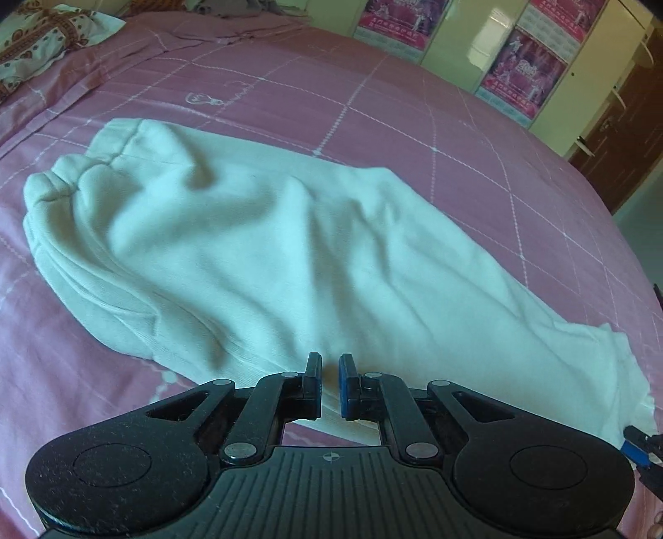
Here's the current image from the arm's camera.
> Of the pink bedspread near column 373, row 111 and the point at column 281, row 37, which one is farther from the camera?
The point at column 281, row 37 is further.
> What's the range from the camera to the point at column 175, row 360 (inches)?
Around 6 in.
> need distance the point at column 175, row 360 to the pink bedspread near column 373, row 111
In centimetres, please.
Around 50 cm, point to point.
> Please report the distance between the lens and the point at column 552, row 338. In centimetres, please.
Close to 27 cm.
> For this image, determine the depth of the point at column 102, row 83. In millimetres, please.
That's 324 mm.
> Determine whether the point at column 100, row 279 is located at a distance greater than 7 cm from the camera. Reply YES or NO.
YES
